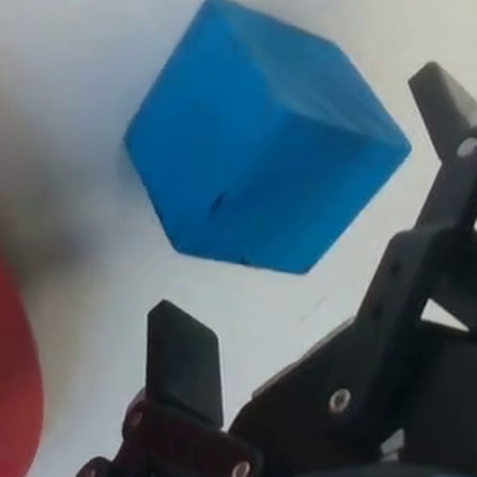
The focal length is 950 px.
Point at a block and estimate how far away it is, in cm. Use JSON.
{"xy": [263, 143], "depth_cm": 22.8}
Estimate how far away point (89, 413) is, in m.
0.393
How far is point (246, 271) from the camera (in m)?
0.353
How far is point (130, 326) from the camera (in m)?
0.355
